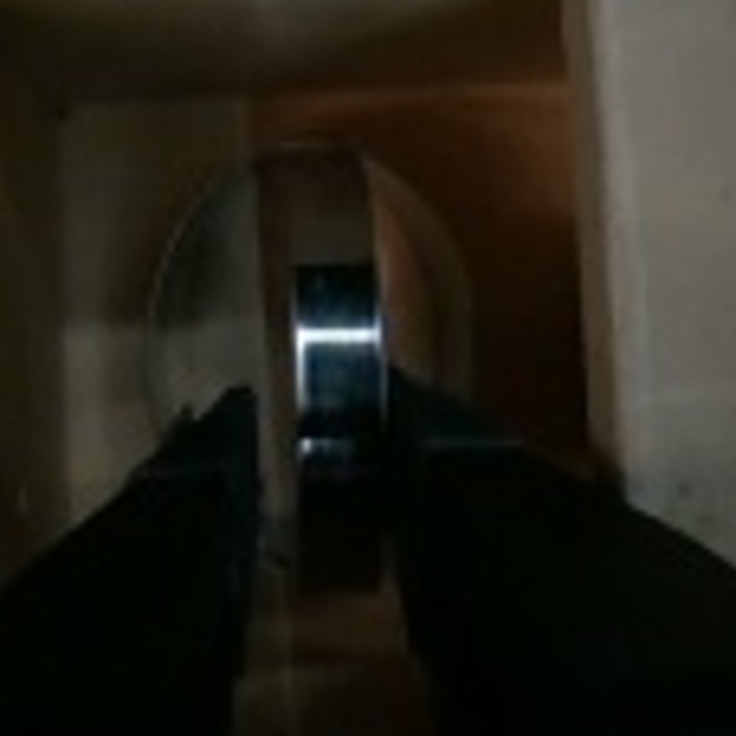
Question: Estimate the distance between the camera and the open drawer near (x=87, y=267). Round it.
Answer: 18 cm

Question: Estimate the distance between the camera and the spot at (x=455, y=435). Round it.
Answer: 12 cm

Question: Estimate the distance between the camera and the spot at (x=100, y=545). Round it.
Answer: 10 cm

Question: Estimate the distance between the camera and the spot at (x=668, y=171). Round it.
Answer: 11 cm

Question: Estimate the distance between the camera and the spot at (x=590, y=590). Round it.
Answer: 9 cm

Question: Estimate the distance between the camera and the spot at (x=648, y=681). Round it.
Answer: 8 cm

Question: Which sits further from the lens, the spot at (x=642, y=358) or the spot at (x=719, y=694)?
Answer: the spot at (x=642, y=358)

